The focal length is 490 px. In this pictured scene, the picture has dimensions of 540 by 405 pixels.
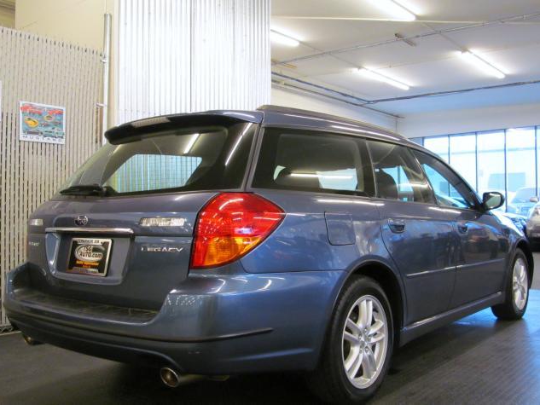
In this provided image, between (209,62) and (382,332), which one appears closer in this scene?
(382,332)

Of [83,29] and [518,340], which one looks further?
[83,29]

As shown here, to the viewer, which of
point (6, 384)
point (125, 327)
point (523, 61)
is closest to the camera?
point (125, 327)

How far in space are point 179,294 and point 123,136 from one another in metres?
1.21

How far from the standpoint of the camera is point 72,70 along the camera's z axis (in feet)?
15.7

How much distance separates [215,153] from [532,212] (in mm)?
11386

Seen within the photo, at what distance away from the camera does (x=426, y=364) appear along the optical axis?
10.8ft

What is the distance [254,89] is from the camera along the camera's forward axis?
6.57m

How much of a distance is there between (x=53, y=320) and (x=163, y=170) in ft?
2.81

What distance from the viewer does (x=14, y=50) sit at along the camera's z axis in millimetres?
4365

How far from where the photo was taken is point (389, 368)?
10.5 ft

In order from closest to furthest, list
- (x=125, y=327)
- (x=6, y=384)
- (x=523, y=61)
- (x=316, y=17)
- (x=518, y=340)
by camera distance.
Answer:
(x=125, y=327) → (x=6, y=384) → (x=518, y=340) → (x=316, y=17) → (x=523, y=61)

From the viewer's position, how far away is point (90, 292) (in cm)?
226

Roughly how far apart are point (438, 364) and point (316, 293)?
5.09 feet

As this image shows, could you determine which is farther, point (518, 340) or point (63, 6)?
point (63, 6)

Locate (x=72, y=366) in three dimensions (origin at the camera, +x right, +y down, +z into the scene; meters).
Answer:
(-1.35, 1.11, 3.34)

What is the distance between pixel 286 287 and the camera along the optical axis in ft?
6.94

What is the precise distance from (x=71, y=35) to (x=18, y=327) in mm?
4191

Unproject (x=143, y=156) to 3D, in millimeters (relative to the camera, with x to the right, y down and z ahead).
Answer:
(-683, -249, 2659)

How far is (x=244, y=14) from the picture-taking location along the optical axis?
6.43 meters

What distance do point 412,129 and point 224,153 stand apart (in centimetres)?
1966

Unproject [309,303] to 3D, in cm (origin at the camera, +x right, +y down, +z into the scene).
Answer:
(18, 45, 220)

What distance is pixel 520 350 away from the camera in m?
3.61
